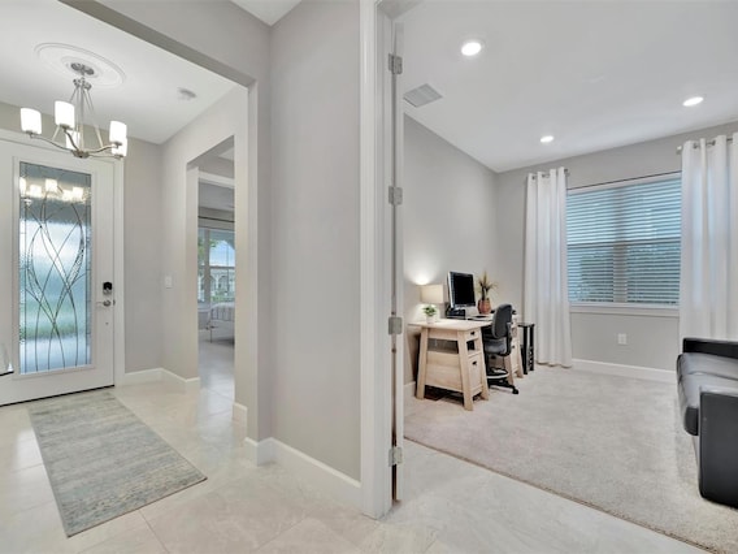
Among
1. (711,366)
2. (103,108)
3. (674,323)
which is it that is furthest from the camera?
(674,323)

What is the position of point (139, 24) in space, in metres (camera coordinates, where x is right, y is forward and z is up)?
(-1.08, 1.67, 1.19)

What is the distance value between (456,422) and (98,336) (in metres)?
3.62

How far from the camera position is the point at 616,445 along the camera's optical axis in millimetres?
2365

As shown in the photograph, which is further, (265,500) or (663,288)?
(663,288)

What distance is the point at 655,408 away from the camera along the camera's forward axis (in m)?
3.06

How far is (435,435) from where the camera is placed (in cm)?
254

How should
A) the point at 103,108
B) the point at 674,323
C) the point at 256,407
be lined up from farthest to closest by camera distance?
the point at 674,323
the point at 103,108
the point at 256,407

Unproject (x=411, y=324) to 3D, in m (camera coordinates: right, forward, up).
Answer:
(0.42, 3.45, -0.47)

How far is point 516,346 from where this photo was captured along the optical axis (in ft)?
13.3

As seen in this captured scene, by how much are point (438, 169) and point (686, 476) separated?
3.21m

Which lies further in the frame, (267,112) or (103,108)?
(103,108)

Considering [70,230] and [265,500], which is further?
[70,230]

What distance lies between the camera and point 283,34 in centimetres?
214

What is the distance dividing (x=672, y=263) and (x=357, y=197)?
4206mm

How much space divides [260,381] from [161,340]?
2.56 metres

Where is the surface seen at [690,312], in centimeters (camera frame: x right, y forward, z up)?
(338, 362, -38)

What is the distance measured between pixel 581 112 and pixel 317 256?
312 centimetres

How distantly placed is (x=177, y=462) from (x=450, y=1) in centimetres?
320

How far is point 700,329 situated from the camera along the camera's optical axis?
11.6 feet

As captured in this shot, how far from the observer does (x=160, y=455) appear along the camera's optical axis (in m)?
2.22

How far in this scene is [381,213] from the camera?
165 centimetres

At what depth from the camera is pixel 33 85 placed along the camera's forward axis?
285cm
